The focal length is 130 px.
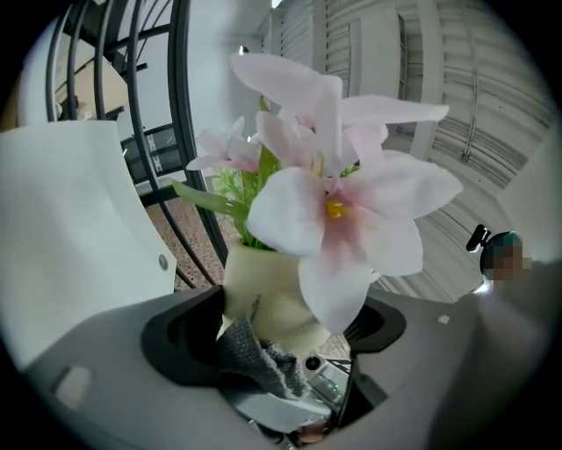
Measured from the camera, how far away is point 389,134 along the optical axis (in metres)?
1.215
